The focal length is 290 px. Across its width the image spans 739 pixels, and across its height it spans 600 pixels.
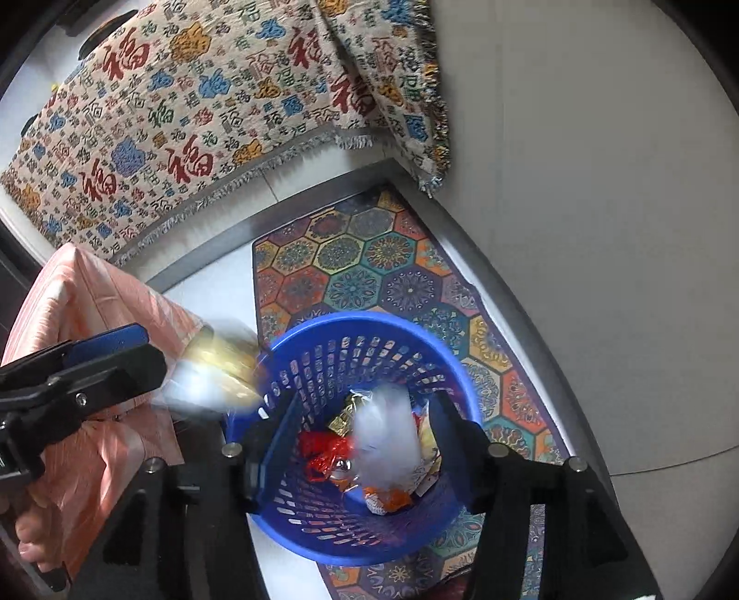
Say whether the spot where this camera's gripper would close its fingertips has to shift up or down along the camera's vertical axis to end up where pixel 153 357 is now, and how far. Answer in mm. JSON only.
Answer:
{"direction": "up", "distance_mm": 22}

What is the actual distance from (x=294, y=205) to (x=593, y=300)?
0.775 metres

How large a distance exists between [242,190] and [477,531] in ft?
2.989

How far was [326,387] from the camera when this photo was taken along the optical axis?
41.3 centimetres

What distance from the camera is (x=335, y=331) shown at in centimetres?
31.9

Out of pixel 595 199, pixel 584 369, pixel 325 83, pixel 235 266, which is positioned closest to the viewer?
pixel 595 199

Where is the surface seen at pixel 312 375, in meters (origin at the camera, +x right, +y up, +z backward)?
(-0.068, -0.074, -0.371)

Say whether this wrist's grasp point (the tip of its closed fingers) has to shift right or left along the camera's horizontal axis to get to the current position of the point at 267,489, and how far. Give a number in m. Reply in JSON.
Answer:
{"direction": "left", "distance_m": 0.029}

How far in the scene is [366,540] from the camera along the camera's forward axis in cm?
22.6

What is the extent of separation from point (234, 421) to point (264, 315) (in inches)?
16.91

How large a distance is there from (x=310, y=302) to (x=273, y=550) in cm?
54.6

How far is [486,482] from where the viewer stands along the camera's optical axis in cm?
6.4

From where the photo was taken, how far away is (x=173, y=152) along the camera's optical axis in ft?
1.562

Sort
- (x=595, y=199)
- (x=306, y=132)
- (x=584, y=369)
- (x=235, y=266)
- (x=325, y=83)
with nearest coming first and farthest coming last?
(x=595, y=199)
(x=584, y=369)
(x=325, y=83)
(x=306, y=132)
(x=235, y=266)

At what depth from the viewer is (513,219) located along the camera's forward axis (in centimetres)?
33.6

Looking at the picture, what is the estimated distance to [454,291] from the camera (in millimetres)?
571

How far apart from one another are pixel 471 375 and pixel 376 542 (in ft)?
1.112

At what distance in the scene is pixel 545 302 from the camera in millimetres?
339

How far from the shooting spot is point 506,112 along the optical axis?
0.752ft

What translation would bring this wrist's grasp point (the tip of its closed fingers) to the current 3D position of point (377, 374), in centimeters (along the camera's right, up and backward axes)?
(1.9, -4.5, -28.7)

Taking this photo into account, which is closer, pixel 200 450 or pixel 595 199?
pixel 595 199

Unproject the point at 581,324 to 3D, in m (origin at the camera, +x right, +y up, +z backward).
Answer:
(0.263, -0.006, -0.272)

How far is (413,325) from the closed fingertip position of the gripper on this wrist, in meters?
0.154

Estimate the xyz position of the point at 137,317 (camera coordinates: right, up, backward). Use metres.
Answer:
(-0.379, 0.002, -0.366)

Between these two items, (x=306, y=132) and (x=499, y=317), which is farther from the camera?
(x=306, y=132)

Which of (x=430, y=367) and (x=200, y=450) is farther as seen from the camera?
(x=200, y=450)

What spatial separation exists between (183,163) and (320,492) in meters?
0.747
